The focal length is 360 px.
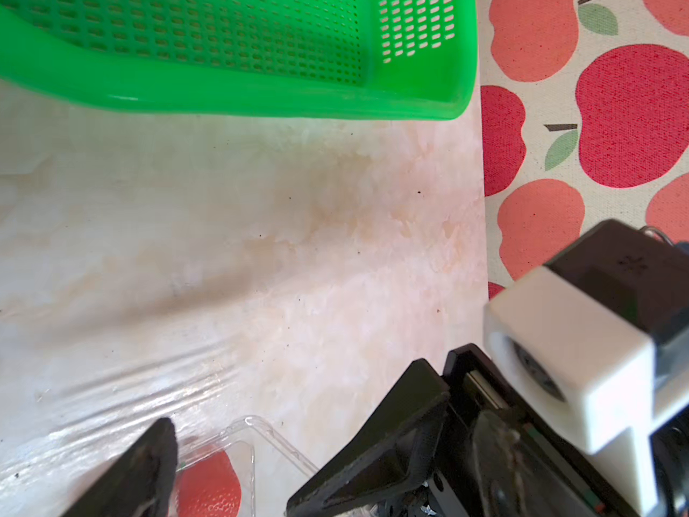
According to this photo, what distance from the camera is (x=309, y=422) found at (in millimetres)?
319

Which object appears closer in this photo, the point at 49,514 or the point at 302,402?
the point at 49,514

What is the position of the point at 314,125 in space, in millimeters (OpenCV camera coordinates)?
(-27, -111, 309)

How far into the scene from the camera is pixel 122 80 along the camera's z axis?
11.6cm

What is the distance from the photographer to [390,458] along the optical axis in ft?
0.533

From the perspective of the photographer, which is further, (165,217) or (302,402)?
(302,402)

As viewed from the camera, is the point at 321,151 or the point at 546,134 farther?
the point at 546,134

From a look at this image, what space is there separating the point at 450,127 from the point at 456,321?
26.0cm

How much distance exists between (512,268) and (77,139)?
667mm

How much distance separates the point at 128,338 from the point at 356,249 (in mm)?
214

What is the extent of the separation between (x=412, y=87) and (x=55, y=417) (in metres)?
0.348

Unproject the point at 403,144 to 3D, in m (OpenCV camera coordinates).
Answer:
(0.068, -0.125, 0.418)

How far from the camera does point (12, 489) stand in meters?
0.169

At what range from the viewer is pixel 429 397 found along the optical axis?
0.152m

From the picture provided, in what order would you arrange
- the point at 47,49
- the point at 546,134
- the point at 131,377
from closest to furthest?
1. the point at 47,49
2. the point at 131,377
3. the point at 546,134

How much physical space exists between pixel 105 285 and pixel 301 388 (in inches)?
6.88

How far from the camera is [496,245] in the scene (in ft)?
2.239

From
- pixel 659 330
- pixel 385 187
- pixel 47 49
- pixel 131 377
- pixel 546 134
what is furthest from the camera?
pixel 546 134

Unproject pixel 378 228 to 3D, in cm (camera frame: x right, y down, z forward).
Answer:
(3.5, -3.1, 38.7)

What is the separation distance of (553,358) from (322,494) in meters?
0.106

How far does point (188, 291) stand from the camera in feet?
0.753

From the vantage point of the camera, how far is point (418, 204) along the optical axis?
449 mm

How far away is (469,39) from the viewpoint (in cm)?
31.3
